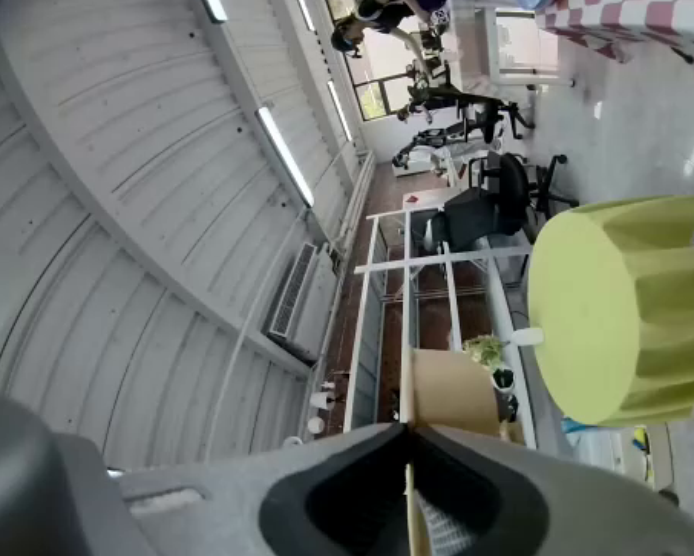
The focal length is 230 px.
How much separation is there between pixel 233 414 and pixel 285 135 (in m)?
3.753

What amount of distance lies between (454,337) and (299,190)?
247.7 centimetres

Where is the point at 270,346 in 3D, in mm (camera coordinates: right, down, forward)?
(-792, 675, 2334)

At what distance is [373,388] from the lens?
2299mm

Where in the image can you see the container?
(457, 392)

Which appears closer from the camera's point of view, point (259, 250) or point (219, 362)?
point (219, 362)

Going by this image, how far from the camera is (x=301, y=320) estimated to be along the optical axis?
267.0 cm

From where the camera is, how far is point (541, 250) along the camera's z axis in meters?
0.638

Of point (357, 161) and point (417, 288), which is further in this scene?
point (357, 161)

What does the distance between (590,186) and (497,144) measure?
2270 mm

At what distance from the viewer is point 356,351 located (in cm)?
202.6

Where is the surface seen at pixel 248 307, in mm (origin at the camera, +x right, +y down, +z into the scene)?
(-1051, 289, 2501)

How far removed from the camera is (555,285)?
0.557 metres

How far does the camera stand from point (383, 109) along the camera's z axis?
5.704 metres

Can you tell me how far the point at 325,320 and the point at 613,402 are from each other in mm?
3049

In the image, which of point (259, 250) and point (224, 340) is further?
point (259, 250)

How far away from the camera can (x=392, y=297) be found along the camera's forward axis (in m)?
3.028

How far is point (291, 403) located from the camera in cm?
271.1
